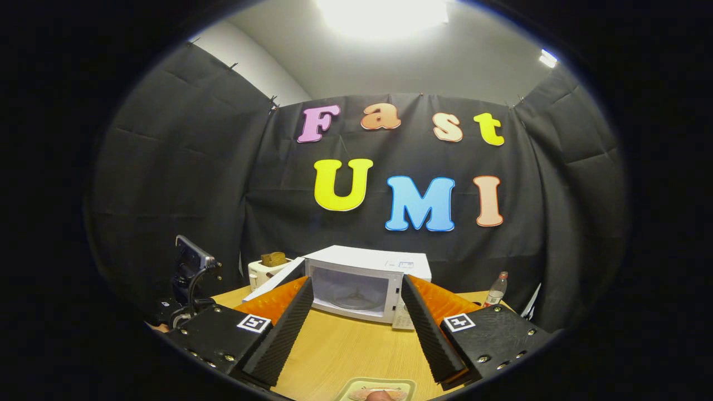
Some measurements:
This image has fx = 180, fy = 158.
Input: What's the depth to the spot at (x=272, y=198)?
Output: 994 millimetres
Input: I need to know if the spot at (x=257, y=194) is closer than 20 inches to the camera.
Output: no
